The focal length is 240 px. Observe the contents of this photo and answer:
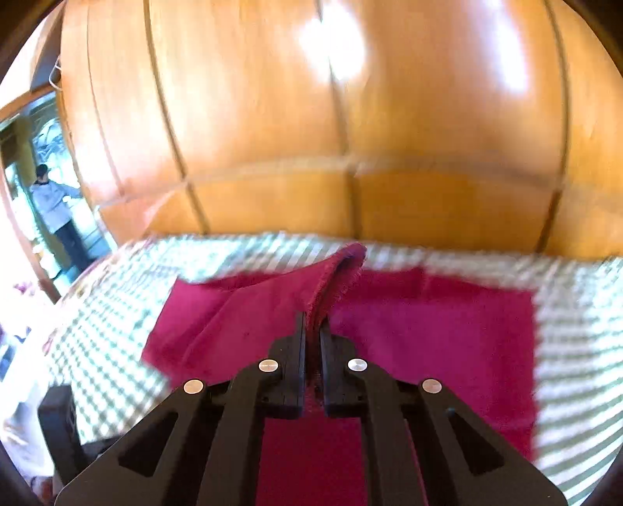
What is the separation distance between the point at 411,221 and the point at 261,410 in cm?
39.0

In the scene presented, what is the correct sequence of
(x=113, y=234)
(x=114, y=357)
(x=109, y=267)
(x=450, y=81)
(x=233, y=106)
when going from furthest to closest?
(x=113, y=234) > (x=109, y=267) > (x=233, y=106) > (x=114, y=357) > (x=450, y=81)

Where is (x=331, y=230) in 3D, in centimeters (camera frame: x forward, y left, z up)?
(45.9, -3.8, 6.1)

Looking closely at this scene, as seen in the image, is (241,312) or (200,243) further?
(200,243)

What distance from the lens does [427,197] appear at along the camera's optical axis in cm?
34.9

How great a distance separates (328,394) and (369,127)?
354mm

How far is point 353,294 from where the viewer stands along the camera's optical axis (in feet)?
0.968

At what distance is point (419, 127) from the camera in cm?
28.4

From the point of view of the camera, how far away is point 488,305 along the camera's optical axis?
0.711 ft

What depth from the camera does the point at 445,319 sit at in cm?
22.0

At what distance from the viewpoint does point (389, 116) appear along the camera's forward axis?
0.292 meters

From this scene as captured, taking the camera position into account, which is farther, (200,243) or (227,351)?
(200,243)

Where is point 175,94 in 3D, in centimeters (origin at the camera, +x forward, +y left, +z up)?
(36.6, 29.1, 35.7)

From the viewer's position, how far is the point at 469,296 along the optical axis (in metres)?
0.239

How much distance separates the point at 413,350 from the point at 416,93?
1.057 ft

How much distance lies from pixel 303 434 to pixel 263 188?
0.416 meters

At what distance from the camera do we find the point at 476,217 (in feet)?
1.087

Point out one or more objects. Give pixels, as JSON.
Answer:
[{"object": "garment", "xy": [335, 280]}, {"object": "person standing", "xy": [55, 210]}]
